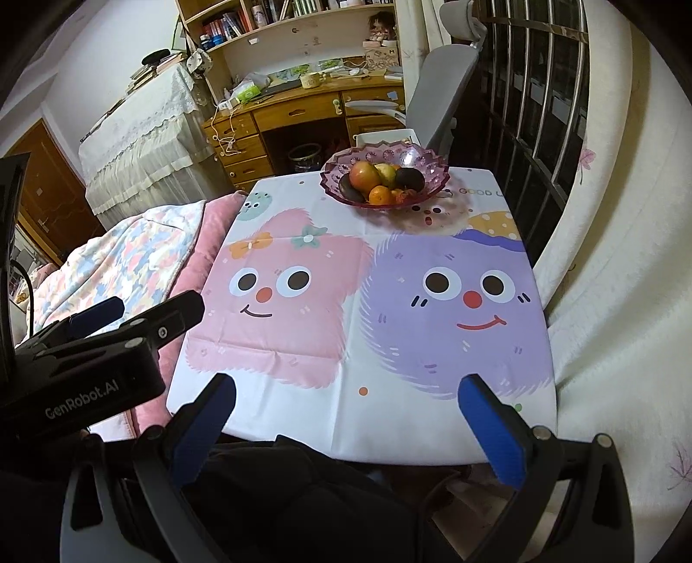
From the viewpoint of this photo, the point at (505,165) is 68 centimeters away.
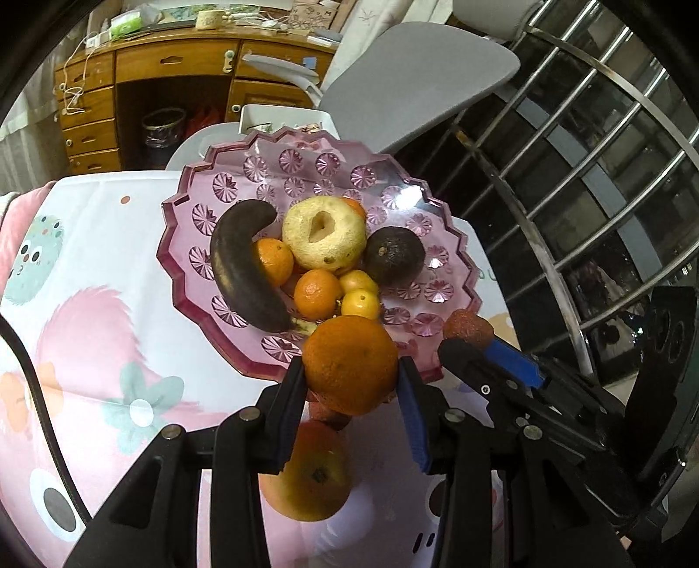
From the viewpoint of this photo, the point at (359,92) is 49 centimeters away.
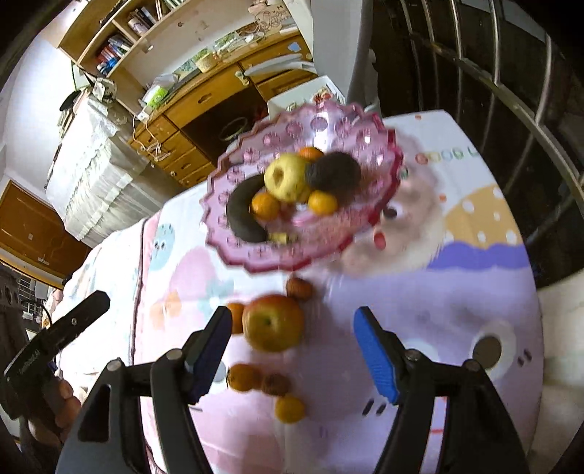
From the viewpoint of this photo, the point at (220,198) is 32 centimeters away.
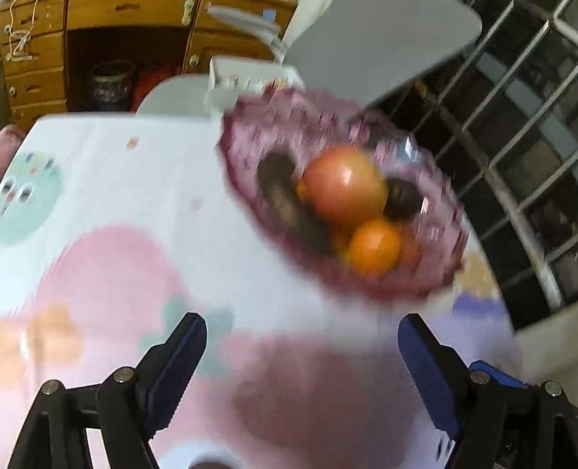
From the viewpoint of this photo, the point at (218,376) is 18 centimeters away.
